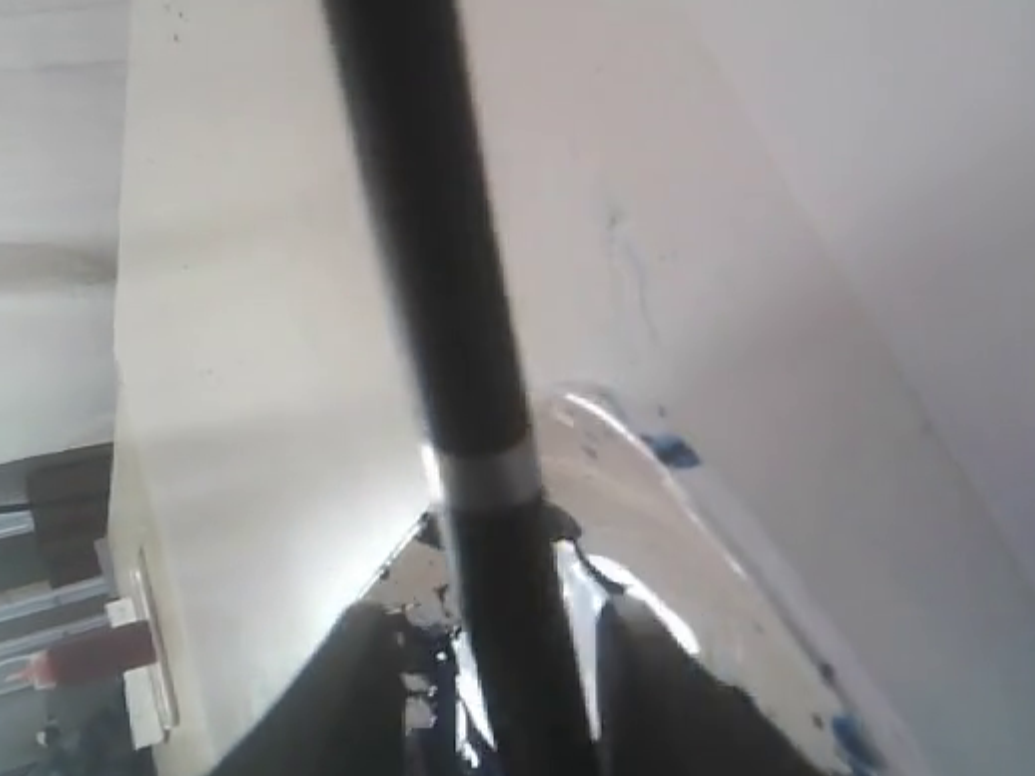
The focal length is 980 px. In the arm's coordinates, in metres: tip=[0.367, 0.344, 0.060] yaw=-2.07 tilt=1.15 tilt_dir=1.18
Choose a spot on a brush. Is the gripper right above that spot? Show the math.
Brush: at (460, 337)
Where the gripper would land: (829, 589)
Error right in the picture ≈ 0.013 m (as if seen from straight overhead; perspective puts the point's pixel left of the landing spot)
Error up in the picture ≈ 0.053 m
Picture right, in the arm's axes = (cos(yaw), sin(yaw)) = (cos(-2.07), sin(-2.07)) = (-0.479, -0.878)
Picture up, in the arm's axes = (-sin(yaw), cos(yaw)) = (0.878, -0.479)
Move = error right · picture right + error up · picture up = 0.013 · (-0.479, -0.878) + 0.053 · (0.878, -0.479) = (0.040, -0.037) m
Goal = tip + move = (0.367, 0.344) + (0.040, -0.037) = (0.407, 0.307) m
Distance to move = √(0.040² + (-0.037)²) = 0.054 m
Lined up (within 0.02 m)? 0.054 ≥ 0.02, so no
